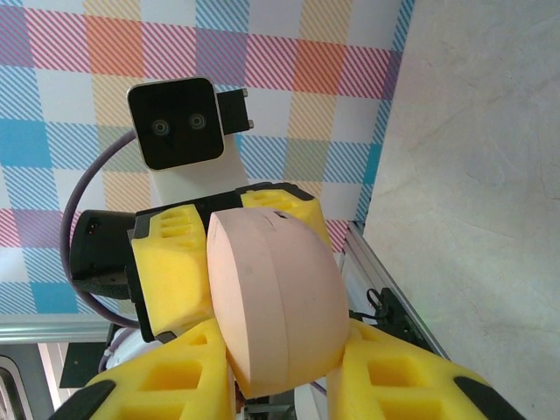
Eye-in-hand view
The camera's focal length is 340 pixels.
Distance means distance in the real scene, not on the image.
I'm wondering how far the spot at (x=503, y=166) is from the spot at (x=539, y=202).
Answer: 5.6 cm
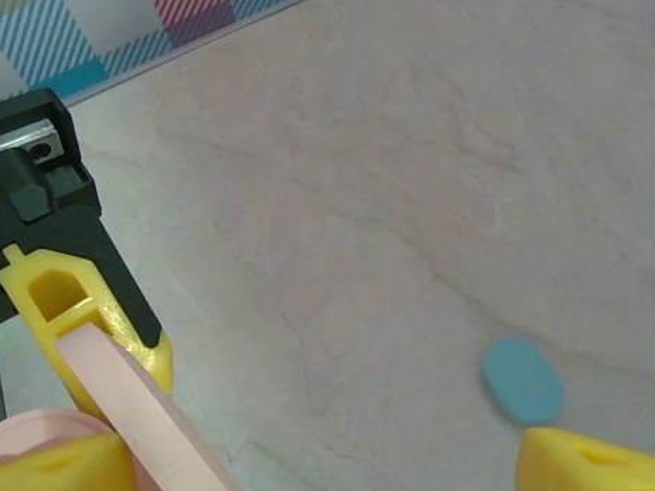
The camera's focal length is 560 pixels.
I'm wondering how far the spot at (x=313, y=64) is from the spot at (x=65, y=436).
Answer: 52.4 cm
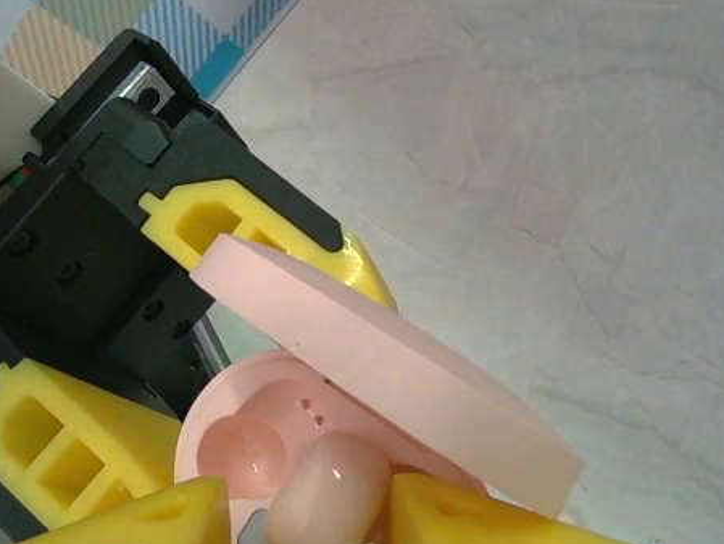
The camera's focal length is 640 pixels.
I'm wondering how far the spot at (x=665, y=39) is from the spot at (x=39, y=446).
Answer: 40.7 cm
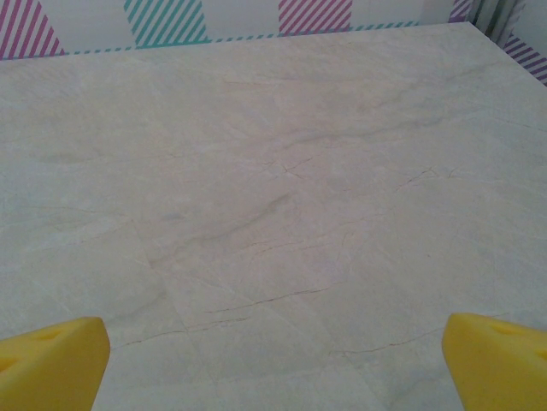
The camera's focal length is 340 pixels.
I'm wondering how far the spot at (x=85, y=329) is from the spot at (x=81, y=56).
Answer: 39.3 cm
